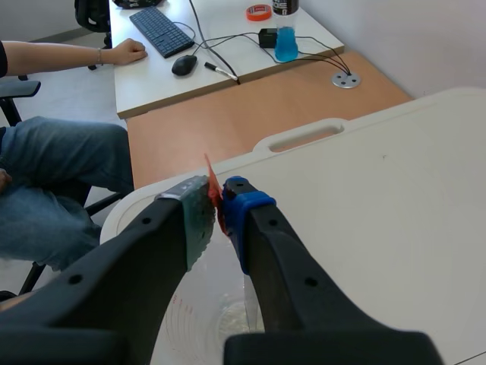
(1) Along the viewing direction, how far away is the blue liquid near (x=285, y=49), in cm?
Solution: 85.6 centimeters
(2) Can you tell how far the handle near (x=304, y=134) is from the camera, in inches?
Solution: 15.8 inches
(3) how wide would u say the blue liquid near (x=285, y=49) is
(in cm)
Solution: 5.7 centimeters
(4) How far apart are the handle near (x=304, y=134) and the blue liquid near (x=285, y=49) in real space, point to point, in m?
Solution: 0.556 meters
